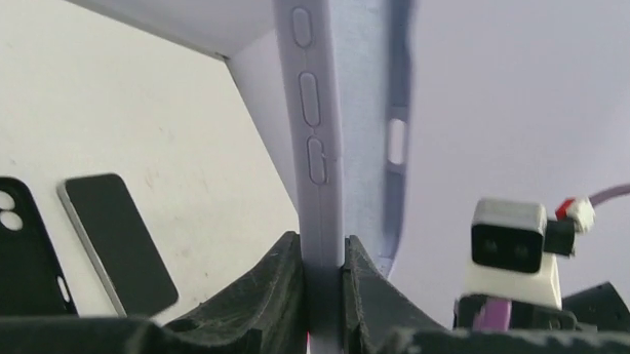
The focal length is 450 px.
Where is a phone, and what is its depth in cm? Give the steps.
Position in the image: (95, 196)
Edge pixels: (85, 176), (154, 314)
Size in pixels = √((154 − 85)² + (314 − 176)²) = 154 px
Real size ≈ 14.5 cm
Distance = focal length × real size / size in pixels = 450 × 14.5 / 154 = 42.4 cm
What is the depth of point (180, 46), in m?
0.718
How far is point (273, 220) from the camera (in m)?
0.724
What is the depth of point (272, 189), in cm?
77.0
